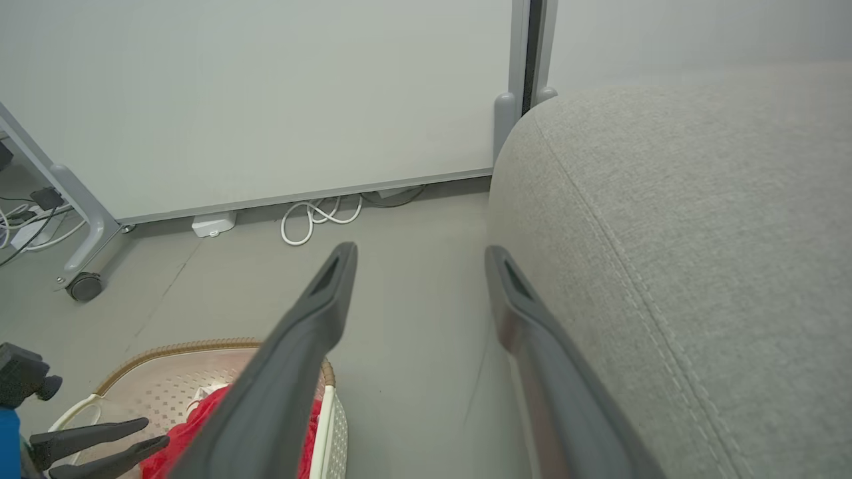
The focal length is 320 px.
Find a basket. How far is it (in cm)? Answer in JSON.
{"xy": [149, 388], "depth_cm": 39.0}
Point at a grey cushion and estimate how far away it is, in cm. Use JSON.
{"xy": [669, 208], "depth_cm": 18.3}
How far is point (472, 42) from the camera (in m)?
0.547
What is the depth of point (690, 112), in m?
0.241
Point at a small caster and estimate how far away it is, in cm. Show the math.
Pixel: (84, 288)
Edge pixels: (73, 299), (97, 275)
Span in the image = √((97 − 73)² + (299 − 275)²) = 34 px
True span ≈ 6.5 cm
Depth = focal length × true span ÷ span in the image = 320 × 6.5 ÷ 34 = 61.2 cm
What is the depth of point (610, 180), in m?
0.217
